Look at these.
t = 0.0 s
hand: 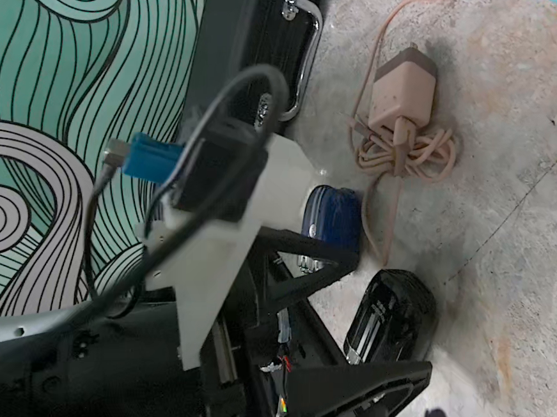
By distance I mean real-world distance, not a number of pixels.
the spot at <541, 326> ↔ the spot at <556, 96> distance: 11 cm
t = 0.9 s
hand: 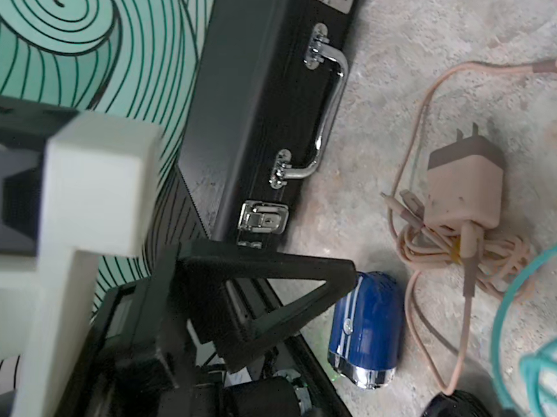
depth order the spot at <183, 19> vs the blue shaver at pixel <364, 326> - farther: the spot at <183, 19>
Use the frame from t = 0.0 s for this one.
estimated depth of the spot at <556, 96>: 19 cm
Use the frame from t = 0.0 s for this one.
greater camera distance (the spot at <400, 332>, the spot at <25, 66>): the spot at <25, 66>
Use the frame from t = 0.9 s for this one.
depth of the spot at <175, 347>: 18 cm
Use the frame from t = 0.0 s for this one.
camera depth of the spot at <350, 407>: 19 cm
